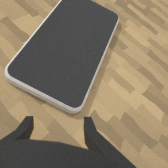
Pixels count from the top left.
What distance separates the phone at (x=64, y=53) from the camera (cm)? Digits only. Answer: 18.0
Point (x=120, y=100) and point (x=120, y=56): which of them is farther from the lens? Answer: point (x=120, y=56)
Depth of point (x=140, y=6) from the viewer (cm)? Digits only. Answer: 28.2
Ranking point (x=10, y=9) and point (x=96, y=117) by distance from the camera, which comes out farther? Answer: point (x=10, y=9)
